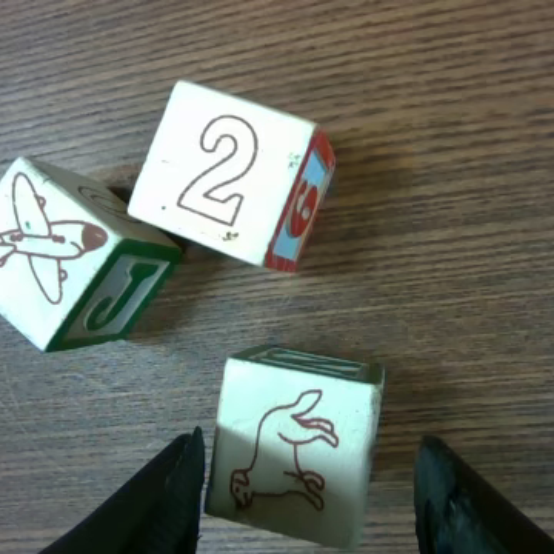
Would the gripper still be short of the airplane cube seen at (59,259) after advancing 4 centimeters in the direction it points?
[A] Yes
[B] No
[B]
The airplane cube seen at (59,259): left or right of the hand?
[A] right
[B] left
[B]
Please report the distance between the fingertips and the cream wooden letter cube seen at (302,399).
1.4 centimeters.
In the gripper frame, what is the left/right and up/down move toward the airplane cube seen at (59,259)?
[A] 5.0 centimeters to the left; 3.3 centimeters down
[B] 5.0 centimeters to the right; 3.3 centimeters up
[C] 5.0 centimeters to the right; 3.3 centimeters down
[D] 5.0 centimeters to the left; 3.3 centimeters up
[D]
